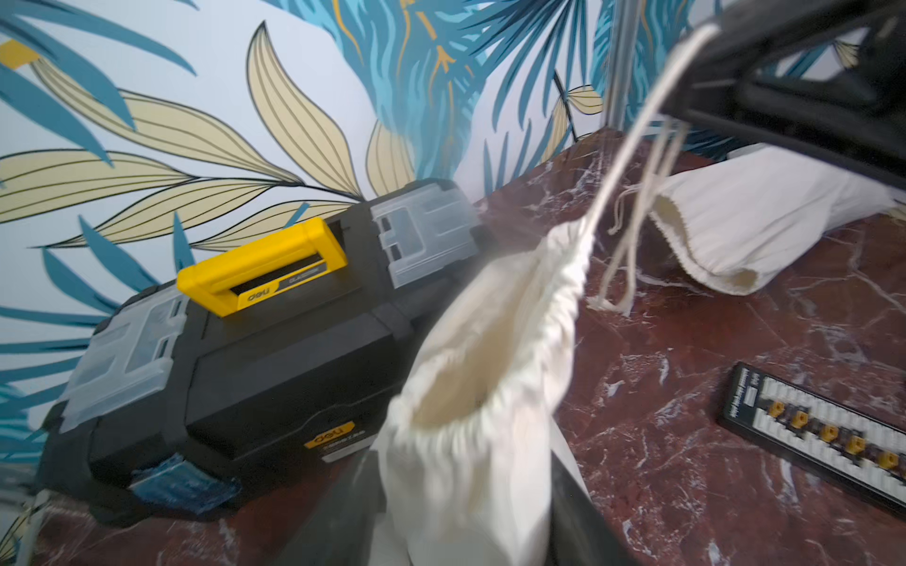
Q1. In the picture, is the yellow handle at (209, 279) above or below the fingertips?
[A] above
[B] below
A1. A

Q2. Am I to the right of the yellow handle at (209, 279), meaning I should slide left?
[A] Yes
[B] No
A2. A

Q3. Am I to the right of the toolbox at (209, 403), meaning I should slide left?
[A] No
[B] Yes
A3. B

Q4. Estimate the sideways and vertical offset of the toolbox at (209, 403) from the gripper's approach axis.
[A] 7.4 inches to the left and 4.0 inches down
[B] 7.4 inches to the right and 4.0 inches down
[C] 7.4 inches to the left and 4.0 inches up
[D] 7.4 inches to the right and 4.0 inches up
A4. A

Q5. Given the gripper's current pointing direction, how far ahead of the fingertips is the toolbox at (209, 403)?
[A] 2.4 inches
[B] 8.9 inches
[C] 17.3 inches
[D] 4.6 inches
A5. D

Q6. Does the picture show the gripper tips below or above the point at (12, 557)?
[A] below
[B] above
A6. B

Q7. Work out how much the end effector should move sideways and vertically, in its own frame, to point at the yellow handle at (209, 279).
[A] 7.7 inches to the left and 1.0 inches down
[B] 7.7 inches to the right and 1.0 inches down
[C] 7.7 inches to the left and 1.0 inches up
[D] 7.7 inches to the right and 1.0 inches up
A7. A

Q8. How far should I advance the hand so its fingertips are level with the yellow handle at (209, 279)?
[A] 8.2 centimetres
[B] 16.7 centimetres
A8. B

